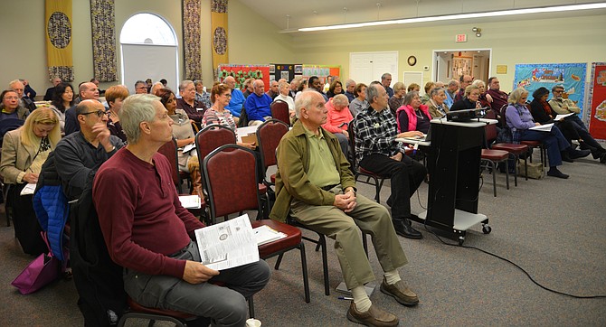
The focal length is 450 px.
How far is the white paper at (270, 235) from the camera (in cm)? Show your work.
Endpoints: (257, 244), (286, 235)
Physical size ≈ 16.8 cm
Size in pixels = sqrt((286 - 257)^2 + (244 - 235)^2) = 30 px
Distance = focal length * physical size / size in pixels = 450 * 16.8 / 30 = 252.0 cm
